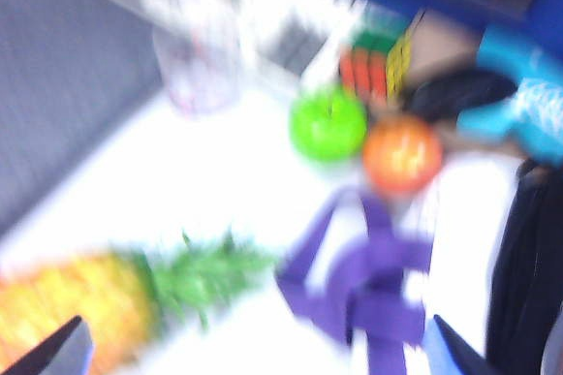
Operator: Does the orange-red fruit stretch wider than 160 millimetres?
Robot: No.
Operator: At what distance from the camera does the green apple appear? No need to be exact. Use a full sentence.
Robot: From the viewpoint of this photo, the green apple is 415 millimetres away.
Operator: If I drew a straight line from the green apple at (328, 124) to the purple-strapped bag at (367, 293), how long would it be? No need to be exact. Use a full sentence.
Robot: The Euclidean distance from the green apple to the purple-strapped bag measures 154 millimetres.
